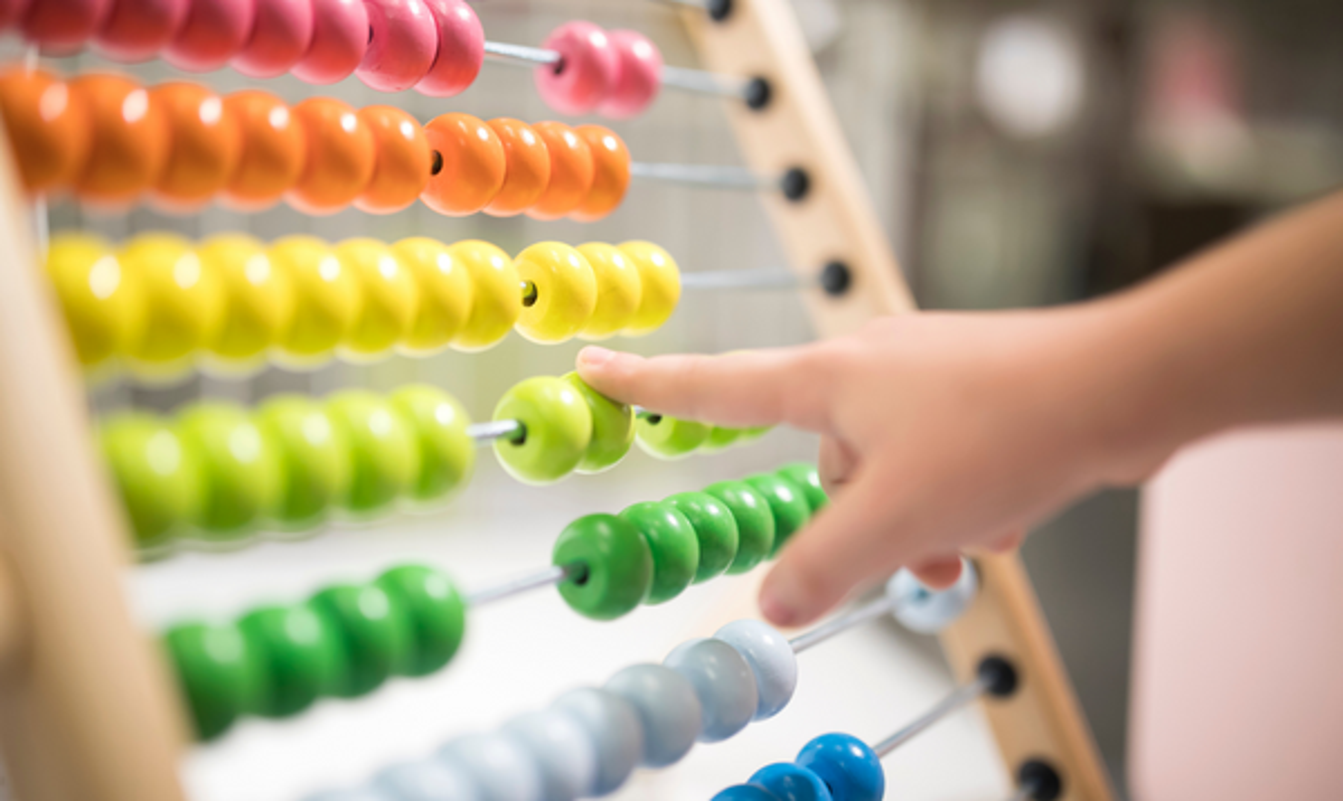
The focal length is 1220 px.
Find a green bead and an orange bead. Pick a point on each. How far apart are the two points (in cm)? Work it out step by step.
Green bead: at (305, 459), depth ≈ 18.8 cm
Orange bead: at (119, 139), depth ≈ 18.6 cm
Gap across the image ≈ 5.6 cm
Depth gap = 18.8 - 18.6 = 0.2 cm
Distance = √(gap across the image² + depth gap²) = √(5.6² + 0.2²) = 5.6 cm
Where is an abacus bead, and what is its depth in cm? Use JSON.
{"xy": [265, 151], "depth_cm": 20.3}
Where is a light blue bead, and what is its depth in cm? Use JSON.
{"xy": [717, 685], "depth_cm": 23.0}
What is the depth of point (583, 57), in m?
0.278
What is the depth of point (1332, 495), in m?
0.321
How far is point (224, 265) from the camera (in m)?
0.193
